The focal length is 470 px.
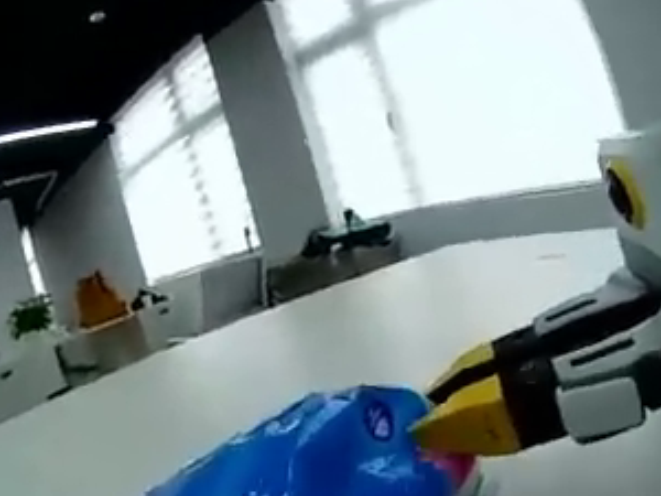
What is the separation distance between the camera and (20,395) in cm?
221.6

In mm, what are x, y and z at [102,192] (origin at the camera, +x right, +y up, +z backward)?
(-2353, 700, -4526)

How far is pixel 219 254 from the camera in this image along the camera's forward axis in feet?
11.68

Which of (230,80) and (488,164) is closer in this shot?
(488,164)

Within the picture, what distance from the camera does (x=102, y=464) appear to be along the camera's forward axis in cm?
34.3

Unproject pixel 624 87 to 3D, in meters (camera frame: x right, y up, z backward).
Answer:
(1.271, 0.808, -1.688)

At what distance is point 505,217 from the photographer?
215.4 cm

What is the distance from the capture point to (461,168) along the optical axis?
90.44 inches

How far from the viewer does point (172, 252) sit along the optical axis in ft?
12.90

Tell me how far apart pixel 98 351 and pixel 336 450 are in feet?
10.15

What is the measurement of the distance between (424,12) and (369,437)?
252.9 cm

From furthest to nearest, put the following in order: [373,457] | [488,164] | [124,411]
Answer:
[488,164] → [124,411] → [373,457]

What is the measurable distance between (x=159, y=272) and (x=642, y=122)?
3884 mm

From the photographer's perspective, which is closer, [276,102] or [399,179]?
[399,179]

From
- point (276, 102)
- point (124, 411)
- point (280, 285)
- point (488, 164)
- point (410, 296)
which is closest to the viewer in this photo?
point (124, 411)

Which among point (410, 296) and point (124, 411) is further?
point (410, 296)

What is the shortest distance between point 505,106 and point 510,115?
0.157 ft

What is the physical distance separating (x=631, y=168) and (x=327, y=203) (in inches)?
104.10

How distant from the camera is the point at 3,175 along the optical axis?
13.757 feet

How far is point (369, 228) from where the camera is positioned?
228.5 centimetres

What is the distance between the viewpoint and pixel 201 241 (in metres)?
3.67

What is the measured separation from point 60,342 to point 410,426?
304.2 centimetres

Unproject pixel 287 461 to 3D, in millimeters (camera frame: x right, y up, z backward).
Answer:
(-14, -70, -142)
